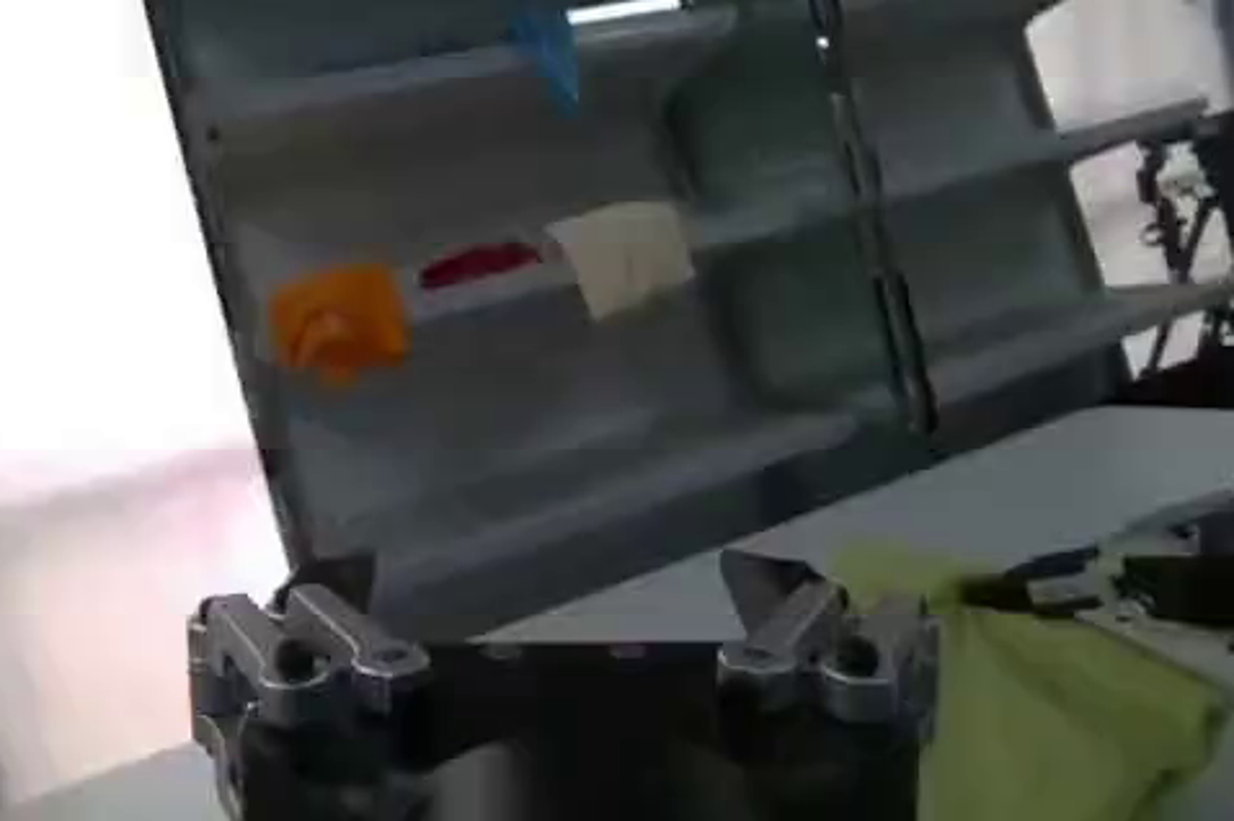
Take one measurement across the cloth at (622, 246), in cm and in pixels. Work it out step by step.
True size ≈ 15.4 cm
Edge pixels: (607, 207), (644, 300)
Apparent size = √((644 − 607)² + (300 − 207)²) = 100 px
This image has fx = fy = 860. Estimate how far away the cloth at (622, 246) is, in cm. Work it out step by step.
Depth = focal length × true size / apparent size = 860 × 15.4 / 100 = 132.4 cm
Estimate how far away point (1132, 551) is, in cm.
39.6
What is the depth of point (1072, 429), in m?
0.815
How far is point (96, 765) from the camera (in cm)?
163.0
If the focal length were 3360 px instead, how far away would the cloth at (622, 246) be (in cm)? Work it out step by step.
Depth = focal length × true size / apparent size = 3360 × 15.4 / 100 = 517.4 cm
